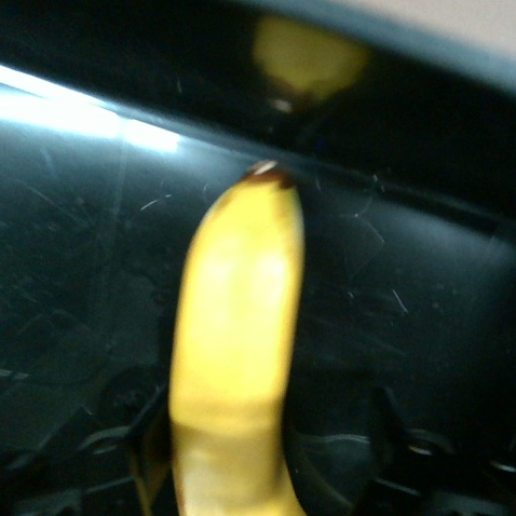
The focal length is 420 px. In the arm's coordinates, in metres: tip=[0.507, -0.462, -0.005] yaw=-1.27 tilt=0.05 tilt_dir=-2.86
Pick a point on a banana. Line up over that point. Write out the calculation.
Banana: at (236, 323)
Going straight down, the gripper lands at: (276, 419)
Offset right in the picture ~ -0.010 m
Offset up in the picture ~ 0.046 m
Picture right, in the arm's axes = (cos(yaw), sin(yaw)) = (cos(-1.27), sin(-1.27)) = (0.296, -0.955)
Picture up, in the arm's axes = (-sin(yaw), cos(yaw)) = (0.955, 0.296)
Move = offset right * picture right + offset up * picture up = -0.010 * (0.296, -0.955) + 0.046 * (0.955, 0.296) = (0.041, 0.023) m
Goal = tip + move = (0.507, -0.462) + (0.041, 0.023) = (0.548, -0.439) m
Length of the move = sqrt(0.041**2 + 0.023**2) = 0.047 m
Lined up to begin with (within 0.02 m)? 0.047 >= 0.02, so no
